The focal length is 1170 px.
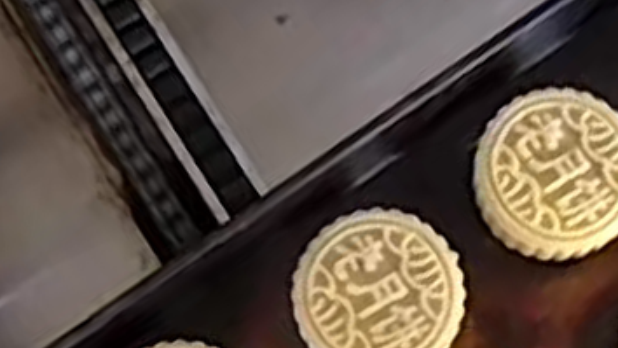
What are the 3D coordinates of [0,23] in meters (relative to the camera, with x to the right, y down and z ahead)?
(-0.157, -0.076, 0.599)

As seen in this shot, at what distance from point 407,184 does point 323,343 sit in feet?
0.286

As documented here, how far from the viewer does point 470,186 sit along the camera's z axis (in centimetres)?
52.1

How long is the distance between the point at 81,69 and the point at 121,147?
4.4 centimetres

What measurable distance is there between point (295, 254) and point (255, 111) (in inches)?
3.33

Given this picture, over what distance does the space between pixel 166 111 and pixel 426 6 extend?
0.456 feet

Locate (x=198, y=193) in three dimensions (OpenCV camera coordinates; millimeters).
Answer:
(-51, 9, 534)

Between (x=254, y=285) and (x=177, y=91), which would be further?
(x=177, y=91)

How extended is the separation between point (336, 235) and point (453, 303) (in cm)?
5.7

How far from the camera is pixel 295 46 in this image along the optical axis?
1.887 feet

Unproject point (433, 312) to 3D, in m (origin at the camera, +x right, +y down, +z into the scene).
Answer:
(0.052, 0.057, 0.486)

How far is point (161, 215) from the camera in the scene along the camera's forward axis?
53.8cm

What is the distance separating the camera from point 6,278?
1.807ft

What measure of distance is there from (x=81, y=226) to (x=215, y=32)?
0.114 metres

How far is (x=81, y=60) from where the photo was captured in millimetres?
557

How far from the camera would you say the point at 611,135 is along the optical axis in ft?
1.653

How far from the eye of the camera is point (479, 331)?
509mm

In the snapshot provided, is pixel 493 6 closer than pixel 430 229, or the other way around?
pixel 430 229

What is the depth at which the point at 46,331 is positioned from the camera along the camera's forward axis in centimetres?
53.6

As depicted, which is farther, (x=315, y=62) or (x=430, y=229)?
(x=315, y=62)

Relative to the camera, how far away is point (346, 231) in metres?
0.499
